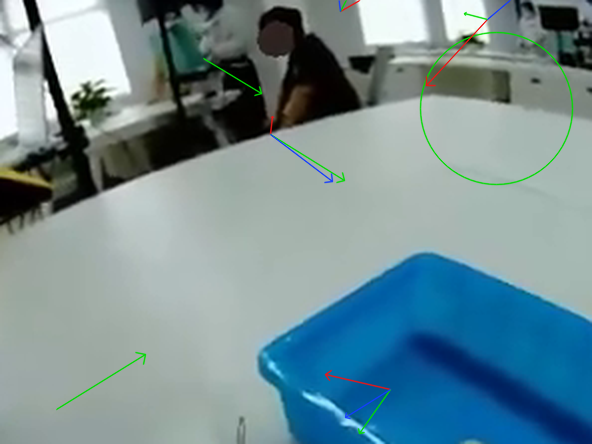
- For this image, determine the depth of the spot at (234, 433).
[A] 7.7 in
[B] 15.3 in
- A
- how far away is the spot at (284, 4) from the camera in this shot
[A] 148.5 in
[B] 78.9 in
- A
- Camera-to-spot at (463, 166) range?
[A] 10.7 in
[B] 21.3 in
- B
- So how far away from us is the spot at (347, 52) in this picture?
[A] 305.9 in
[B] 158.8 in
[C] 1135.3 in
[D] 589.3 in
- B
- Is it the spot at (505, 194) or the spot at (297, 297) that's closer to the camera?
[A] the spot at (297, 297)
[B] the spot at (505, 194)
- A
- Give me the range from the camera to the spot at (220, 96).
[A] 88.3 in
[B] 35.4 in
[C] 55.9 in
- A
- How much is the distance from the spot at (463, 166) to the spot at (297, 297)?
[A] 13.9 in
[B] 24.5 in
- A
